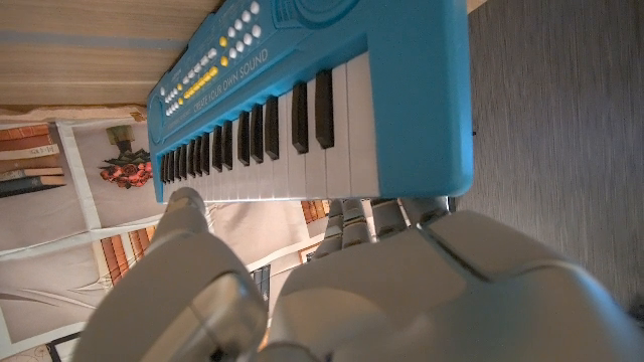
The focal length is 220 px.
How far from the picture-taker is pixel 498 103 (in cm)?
114.5

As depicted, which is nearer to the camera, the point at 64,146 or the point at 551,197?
the point at 64,146

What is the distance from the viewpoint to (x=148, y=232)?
18.12 inches

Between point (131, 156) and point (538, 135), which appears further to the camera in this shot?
point (538, 135)

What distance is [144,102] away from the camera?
26.4 centimetres

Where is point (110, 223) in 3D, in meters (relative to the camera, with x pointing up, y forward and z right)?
(-0.067, 0.440, -0.406)

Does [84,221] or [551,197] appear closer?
[84,221]

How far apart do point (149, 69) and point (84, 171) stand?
37.9 centimetres

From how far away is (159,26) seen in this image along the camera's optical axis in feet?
0.528

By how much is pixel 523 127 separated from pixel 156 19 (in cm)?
145.1

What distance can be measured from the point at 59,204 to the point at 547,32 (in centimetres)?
167.9

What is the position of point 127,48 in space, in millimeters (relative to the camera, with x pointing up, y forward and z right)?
(100, 176, -150)

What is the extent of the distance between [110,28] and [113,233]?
0.426 metres

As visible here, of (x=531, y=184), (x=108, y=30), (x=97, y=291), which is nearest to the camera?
(x=108, y=30)

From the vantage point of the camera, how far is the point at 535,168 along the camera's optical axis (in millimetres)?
1065

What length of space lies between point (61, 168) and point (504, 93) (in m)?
1.627

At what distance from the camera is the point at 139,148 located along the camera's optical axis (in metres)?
0.428

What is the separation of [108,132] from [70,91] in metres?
0.143

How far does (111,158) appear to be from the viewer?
44.4 centimetres

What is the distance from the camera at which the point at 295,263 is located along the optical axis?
55.5 cm

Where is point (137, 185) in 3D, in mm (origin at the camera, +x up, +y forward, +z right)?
(2, 458, -368)

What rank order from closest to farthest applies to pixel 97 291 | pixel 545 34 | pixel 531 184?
pixel 97 291
pixel 545 34
pixel 531 184

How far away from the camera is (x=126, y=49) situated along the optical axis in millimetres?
177
